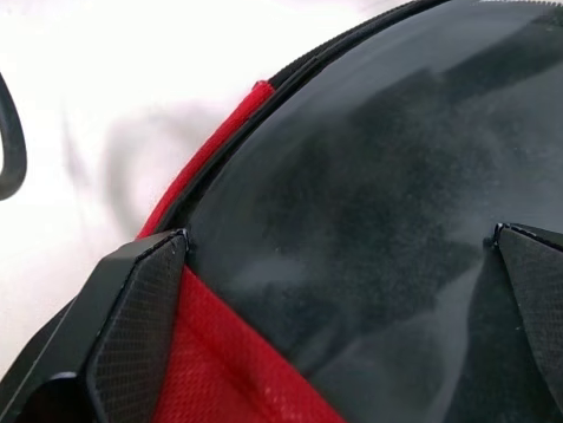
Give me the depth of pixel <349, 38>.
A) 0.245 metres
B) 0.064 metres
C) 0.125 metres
C) 0.125 metres
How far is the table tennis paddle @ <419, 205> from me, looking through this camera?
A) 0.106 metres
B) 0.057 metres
A) 0.106 metres
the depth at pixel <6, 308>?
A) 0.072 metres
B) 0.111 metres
B) 0.111 metres
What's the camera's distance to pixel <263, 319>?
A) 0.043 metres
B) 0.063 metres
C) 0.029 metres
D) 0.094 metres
D) 0.094 metres
